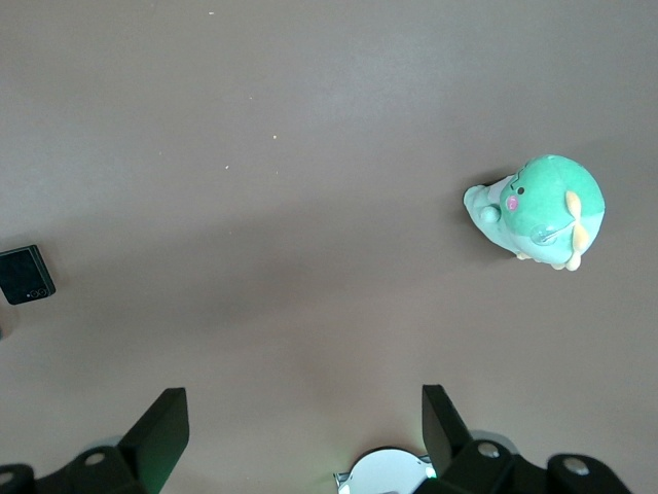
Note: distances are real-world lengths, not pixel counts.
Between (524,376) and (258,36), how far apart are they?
2.216 feet

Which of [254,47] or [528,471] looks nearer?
[528,471]

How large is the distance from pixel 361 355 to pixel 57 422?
555 millimetres

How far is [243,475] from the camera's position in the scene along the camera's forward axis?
2.397 feet

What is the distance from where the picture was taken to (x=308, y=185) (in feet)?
1.93

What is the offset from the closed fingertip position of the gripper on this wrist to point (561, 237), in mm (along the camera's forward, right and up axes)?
(264, 260, 72)

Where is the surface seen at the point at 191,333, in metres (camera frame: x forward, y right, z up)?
(0.653, -0.230, -0.140)

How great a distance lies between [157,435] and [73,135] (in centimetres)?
59.1

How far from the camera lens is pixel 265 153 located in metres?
0.58

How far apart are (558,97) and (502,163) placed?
11.5 centimetres

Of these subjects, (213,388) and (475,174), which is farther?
(213,388)

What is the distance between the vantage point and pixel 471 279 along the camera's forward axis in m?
0.63

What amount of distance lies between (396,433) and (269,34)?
67.2 centimetres

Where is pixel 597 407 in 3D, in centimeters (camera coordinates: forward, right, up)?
(68.8, 46.5, -27.7)

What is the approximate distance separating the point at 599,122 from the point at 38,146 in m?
0.81

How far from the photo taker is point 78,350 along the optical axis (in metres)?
0.66

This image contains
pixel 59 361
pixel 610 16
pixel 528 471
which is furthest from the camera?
pixel 59 361

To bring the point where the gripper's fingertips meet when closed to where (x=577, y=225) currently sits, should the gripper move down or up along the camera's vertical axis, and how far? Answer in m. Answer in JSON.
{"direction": "up", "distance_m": 0.084}

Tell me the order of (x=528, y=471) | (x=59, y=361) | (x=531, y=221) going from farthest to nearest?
(x=59, y=361)
(x=531, y=221)
(x=528, y=471)

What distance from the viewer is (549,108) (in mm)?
558

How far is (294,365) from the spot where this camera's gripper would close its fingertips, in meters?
0.53

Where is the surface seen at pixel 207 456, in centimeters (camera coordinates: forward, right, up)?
(71.9, -22.7, -37.8)

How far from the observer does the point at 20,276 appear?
2.002 feet

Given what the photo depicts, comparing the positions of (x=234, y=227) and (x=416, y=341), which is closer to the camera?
(x=234, y=227)

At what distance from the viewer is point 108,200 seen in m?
0.59

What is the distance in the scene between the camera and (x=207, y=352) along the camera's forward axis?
2.174ft

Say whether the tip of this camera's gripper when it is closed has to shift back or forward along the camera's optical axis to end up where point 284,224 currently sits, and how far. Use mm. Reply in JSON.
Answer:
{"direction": "forward", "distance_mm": 441}
